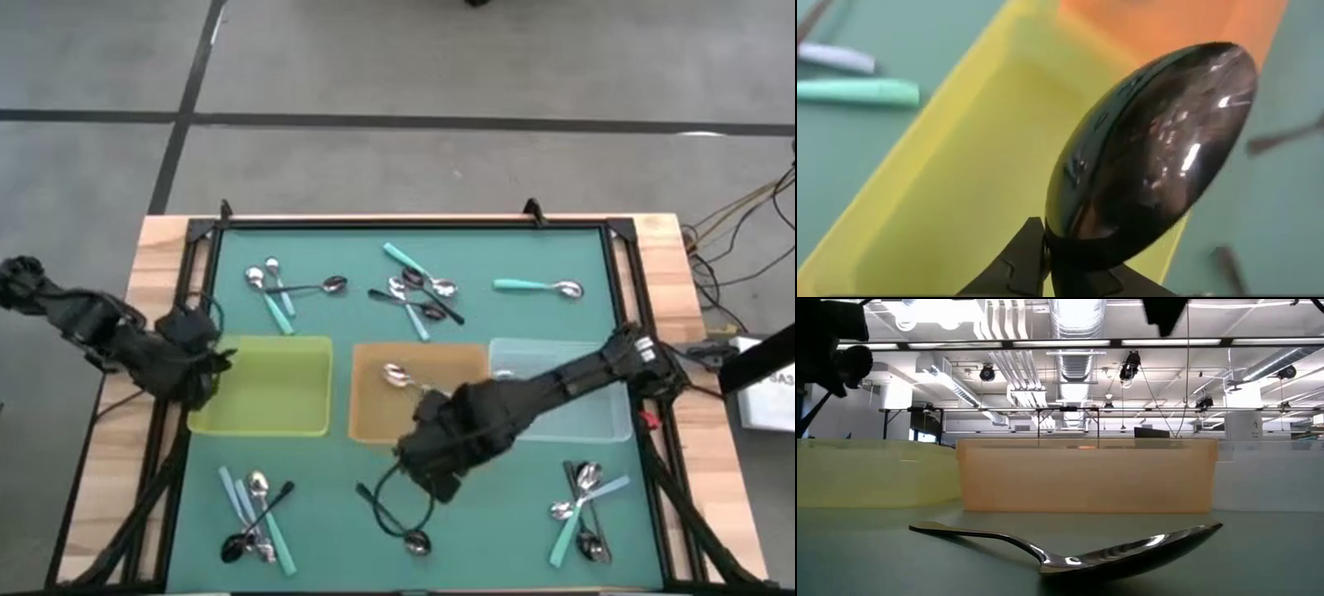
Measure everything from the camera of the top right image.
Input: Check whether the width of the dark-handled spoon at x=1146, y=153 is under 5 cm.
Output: yes
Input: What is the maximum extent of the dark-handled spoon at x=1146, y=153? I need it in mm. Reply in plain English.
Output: From one end to the other, the dark-handled spoon at x=1146, y=153 is roughly 62 mm.
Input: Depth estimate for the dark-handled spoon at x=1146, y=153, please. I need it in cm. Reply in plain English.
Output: From the lens, the dark-handled spoon at x=1146, y=153 is about 6.4 cm away.
